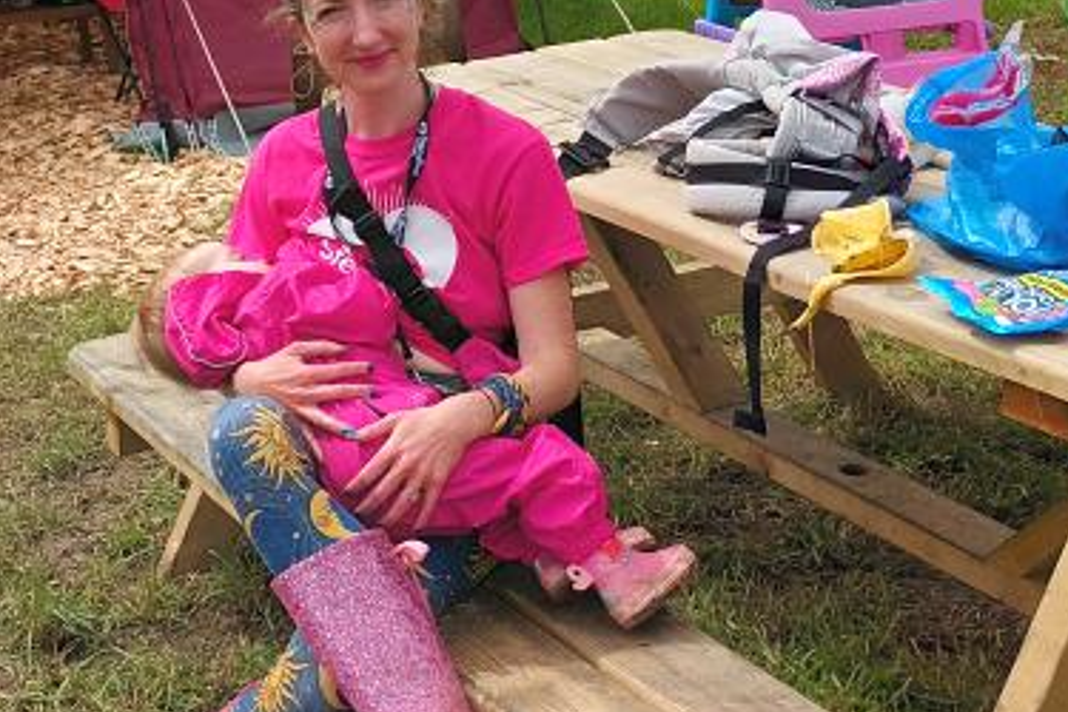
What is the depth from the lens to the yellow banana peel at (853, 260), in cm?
270.1
